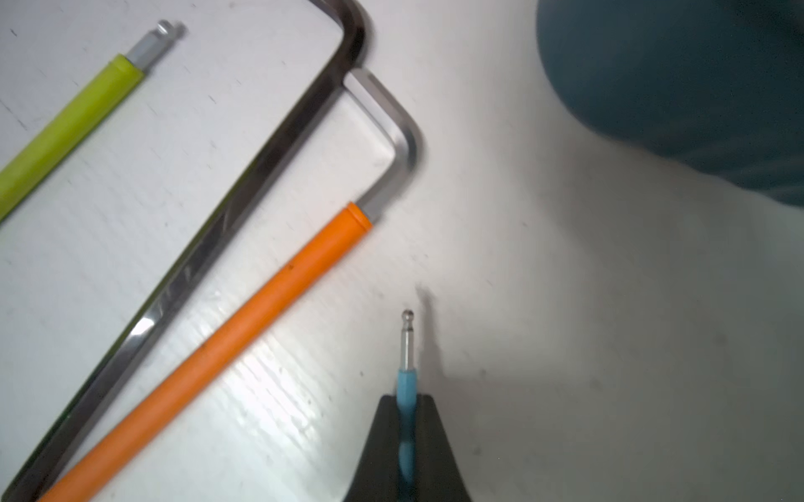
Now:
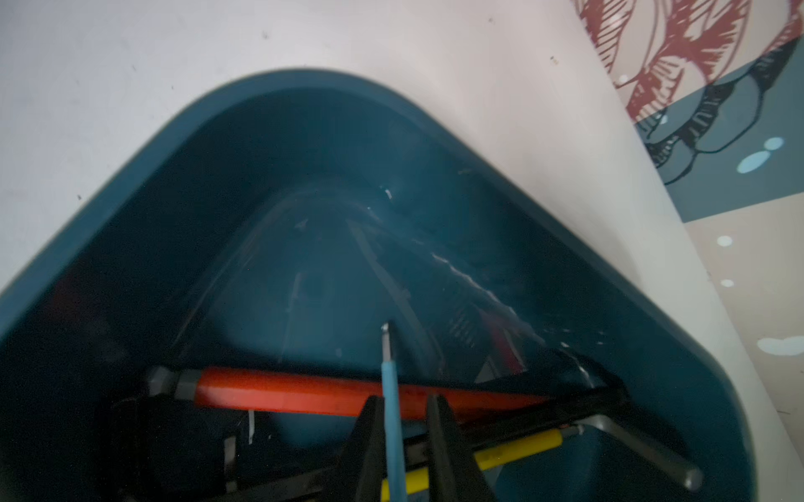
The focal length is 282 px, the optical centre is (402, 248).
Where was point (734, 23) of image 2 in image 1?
out of view
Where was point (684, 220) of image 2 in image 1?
out of view
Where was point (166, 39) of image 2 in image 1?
out of view
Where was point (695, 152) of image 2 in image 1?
out of view
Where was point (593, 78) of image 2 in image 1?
out of view
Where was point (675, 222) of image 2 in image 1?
out of view
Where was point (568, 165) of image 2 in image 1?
out of view
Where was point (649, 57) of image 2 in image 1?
out of view
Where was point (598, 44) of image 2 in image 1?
out of view
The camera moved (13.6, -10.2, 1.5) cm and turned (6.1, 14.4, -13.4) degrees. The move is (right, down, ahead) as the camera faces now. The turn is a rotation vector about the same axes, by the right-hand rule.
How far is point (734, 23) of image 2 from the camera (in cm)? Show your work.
Same point in image 1: out of view, so can't triangulate
Depth ≈ 17.8 cm
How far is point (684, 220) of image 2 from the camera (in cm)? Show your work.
Same point in image 1: out of view, so can't triangulate
Depth ≈ 23.1 cm
